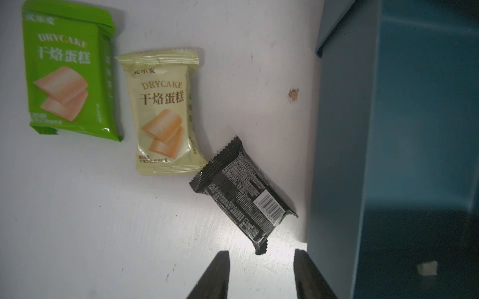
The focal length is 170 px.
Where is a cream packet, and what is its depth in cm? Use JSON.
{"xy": [163, 113], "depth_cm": 12.8}
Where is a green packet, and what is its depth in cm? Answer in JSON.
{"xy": [69, 77], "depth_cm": 11.5}
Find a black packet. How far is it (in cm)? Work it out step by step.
Pixel: (244, 196)
Edge pixels: (211, 159), (277, 226)
Size in pixels = sqrt((277 - 211)**2 + (226 - 159)**2) = 94 px
Actual size ~ 7.9 cm
Distance = focal length * actual size / size in pixels = 170 * 7.9 / 94 = 14.3 cm
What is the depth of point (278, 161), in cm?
15.4
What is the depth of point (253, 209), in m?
0.14
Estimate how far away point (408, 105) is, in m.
0.15
